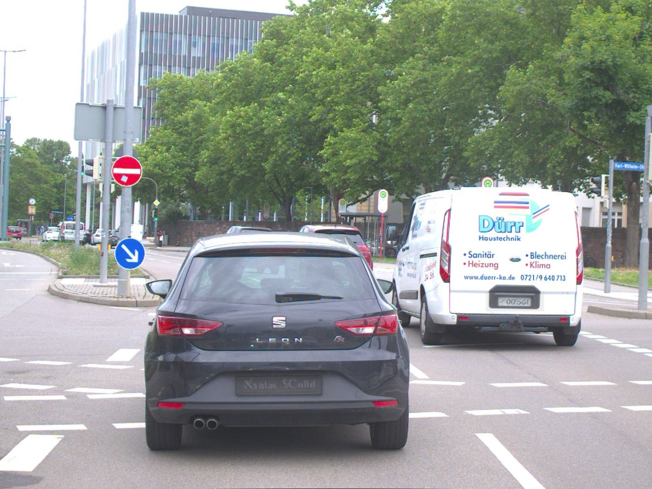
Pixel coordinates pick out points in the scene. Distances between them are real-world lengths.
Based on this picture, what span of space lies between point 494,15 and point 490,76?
3452 mm

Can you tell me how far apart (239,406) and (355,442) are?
77cm

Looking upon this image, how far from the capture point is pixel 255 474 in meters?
8.82

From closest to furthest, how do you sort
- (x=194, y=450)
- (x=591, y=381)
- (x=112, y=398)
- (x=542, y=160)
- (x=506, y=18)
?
(x=194, y=450) < (x=112, y=398) < (x=591, y=381) < (x=542, y=160) < (x=506, y=18)

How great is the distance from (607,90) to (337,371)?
4256cm

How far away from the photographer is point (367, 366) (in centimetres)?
821

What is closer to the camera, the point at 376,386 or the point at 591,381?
the point at 376,386

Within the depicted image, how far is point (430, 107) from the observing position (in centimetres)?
7482

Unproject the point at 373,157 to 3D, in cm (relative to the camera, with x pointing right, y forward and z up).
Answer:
(270, 7869, 491)

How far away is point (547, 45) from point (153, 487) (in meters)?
66.7

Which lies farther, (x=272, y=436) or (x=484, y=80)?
(x=484, y=80)

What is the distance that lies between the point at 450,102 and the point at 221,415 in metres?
68.0

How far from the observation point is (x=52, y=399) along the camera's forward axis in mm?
12462

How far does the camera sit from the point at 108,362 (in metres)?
15.9

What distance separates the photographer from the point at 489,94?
240 ft

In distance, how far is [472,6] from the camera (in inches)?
2903

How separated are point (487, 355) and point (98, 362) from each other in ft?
15.6

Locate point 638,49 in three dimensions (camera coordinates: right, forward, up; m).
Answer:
(11.10, 49.55, 6.88)

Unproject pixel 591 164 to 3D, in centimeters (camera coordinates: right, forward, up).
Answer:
(1367, 7196, 410)

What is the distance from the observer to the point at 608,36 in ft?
165

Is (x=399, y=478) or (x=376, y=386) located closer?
(x=376, y=386)

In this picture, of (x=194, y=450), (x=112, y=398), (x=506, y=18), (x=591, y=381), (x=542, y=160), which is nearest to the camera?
(x=194, y=450)

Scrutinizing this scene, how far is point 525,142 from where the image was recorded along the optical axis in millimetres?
71281
